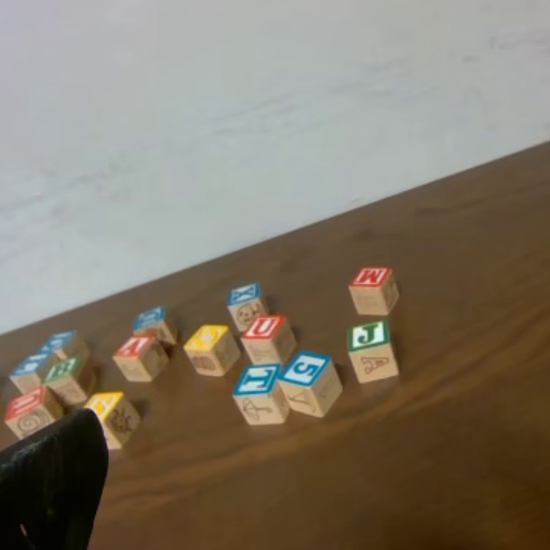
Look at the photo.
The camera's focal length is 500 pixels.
**Question:** If the centre marker had to be moved to sit on the block near (368, 338), should the marker go right or left?
Options: left | right
**Answer:** right

**Question:** Which way do you tap the cube near (258, 396), right or left in this view, to close the gap between it and the block near (368, 338)?
Options: right | left
**Answer:** right

